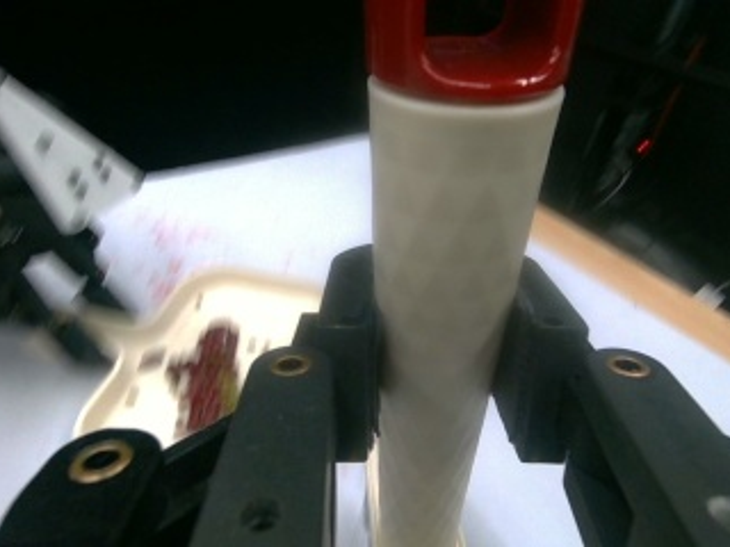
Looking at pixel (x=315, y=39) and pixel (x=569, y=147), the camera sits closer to pixel (x=315, y=39).
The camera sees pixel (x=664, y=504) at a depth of 4.7 cm.
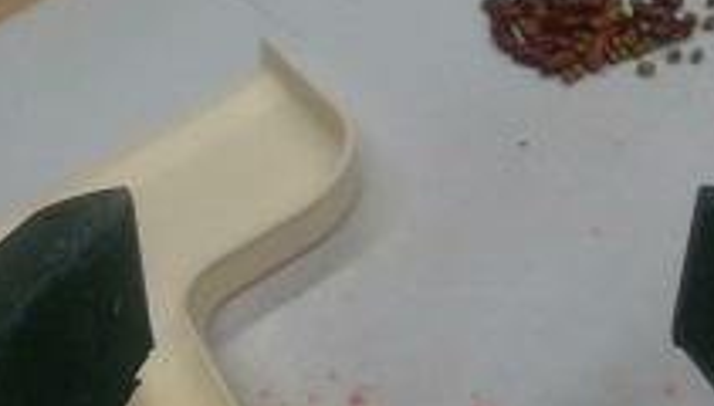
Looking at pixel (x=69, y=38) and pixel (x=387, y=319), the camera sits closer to pixel (x=387, y=319).
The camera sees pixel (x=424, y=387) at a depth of 18.7 cm.
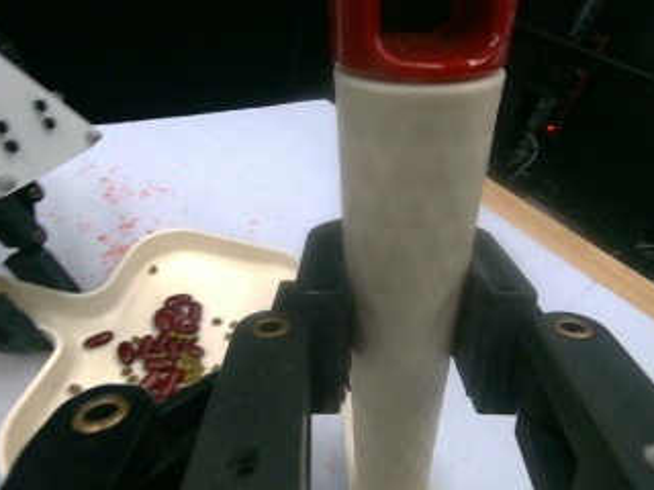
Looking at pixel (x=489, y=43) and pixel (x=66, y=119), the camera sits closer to pixel (x=489, y=43).
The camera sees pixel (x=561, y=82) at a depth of 170.7 cm.
